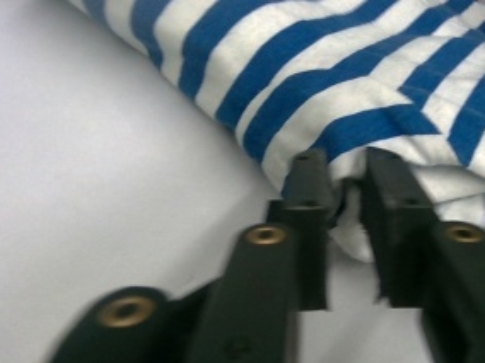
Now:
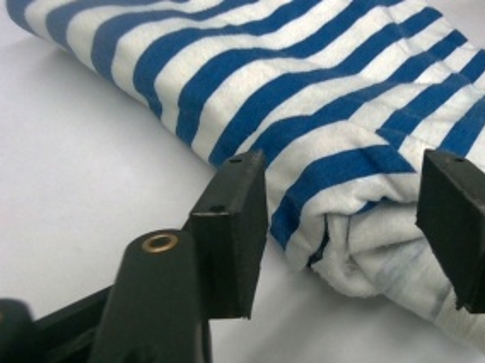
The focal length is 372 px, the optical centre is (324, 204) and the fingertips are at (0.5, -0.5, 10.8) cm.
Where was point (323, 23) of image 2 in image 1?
out of view
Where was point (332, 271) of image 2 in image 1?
[348, 239]
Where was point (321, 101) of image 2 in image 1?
[339, 54]
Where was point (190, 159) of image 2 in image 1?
[193, 113]
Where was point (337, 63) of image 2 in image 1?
[352, 9]
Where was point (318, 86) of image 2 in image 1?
[334, 36]
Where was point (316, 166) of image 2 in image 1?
[337, 126]
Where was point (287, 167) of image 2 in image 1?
[305, 126]
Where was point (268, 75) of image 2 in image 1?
[280, 22]
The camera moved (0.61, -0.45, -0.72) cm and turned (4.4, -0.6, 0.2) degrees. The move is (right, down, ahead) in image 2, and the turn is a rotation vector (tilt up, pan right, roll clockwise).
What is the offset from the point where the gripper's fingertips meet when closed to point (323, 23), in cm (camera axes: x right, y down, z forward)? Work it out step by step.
Match in image 1: out of view, so can't triangulate
Estimated depth ~ 16.5 cm
Right of the camera = (x - centre x) * depth / focal length = (323 - 324) * 16.5 / 372 = 0.0 cm
Down from the camera = (y - centre y) * depth / focal length = (23 - 204) * 16.5 / 372 = -8.0 cm
From the fingertips = (right, down, depth) - fingertips = (0.0, -8.0, 16.5) - (0.5, -0.5, 10.8) = (-0.5, -7.5, 5.7) cm
Between the fingers? no
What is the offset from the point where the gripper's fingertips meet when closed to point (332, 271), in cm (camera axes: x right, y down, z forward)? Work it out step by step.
Match in image 1: (348, 239)
Lens distortion: small
Without the rotation = (348, 239) rotated by (-4.4, 0.6, -0.2) degrees = (352, 268)
Disparity in x = 352 - 332 = 20 px
Pixels from centre = 352 - 324 = 28 px
Depth = (focal length * move right - pixels from centre * move ahead) / disparity = (372 * 0.61 - 28 * (-0.72)) / 20 = (226.92 - (-20.16)) / 20 = 247.08 / 20 = 12.4 cm
Right of the camera = (x - centre x) * depth / focal length = (332 - 324) * 12.4 / 372 = 0.3 cm
Down from the camera = (y - centre y) * depth / focal length = (271 - 204) * 12.4 / 372 = 2.2 cm
From the fingertips = (right, down, depth) - fingertips = (0.3, 2.2, 12.4) - (0.5, -0.5, 10.8) = (-0.2, 2.7, 1.6) cm
Between the fingers? no
